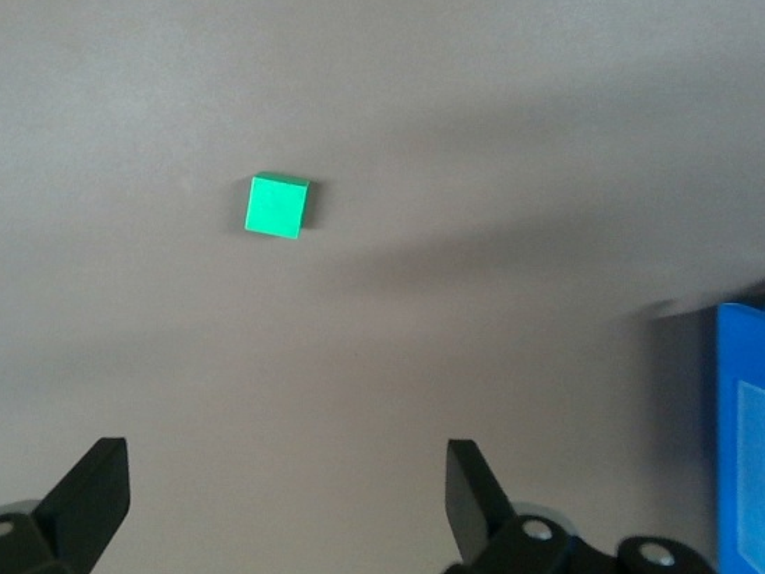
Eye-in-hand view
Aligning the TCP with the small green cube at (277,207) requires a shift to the left.
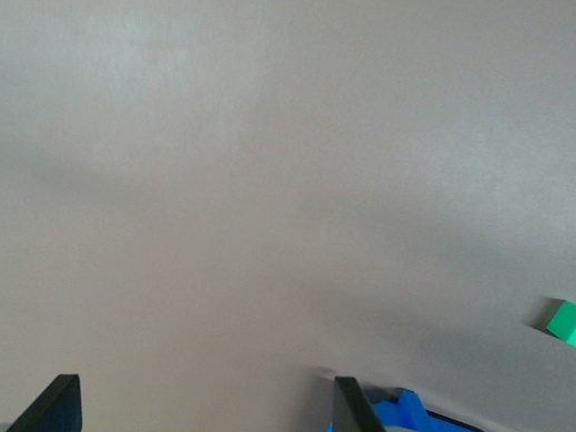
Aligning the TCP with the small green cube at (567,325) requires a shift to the right.
